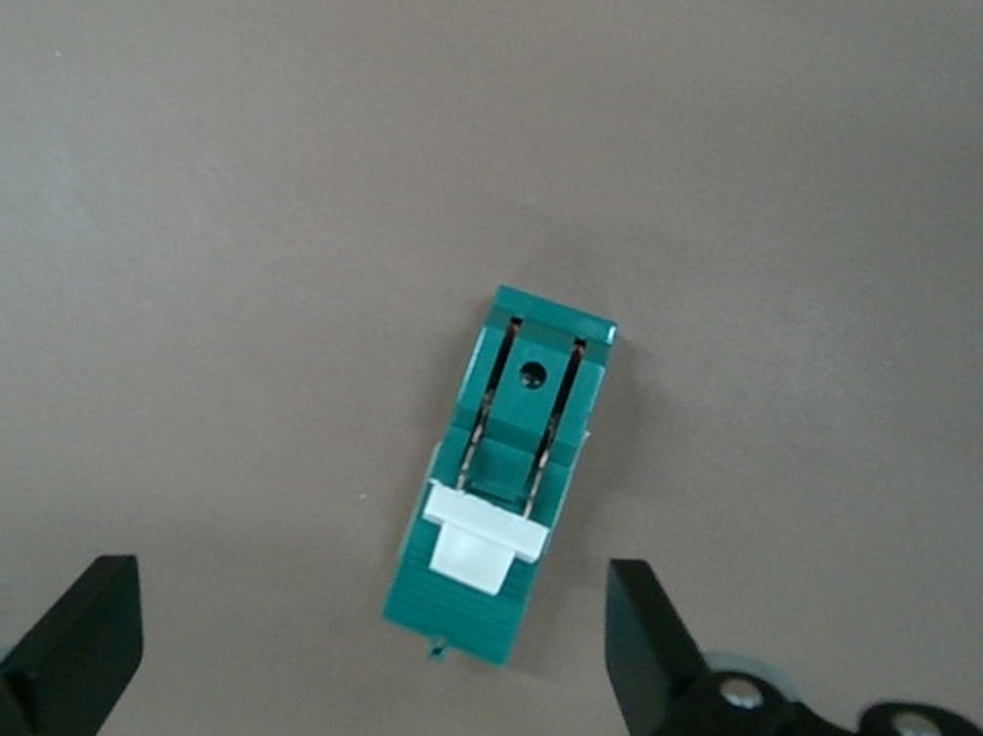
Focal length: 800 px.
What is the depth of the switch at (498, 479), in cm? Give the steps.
Physical span ≈ 4.4 cm
Edges: (431, 457), (563, 502)
Span in pixels = sqrt((563 - 431)^2 + (502 - 457)^2) = 139 px
Depth = focal length * physical span / span in pixels = 800 * 4.4 / 139 = 25.3 cm
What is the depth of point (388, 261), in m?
0.31
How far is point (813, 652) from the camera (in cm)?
27.0
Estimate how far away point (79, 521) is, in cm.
30.5
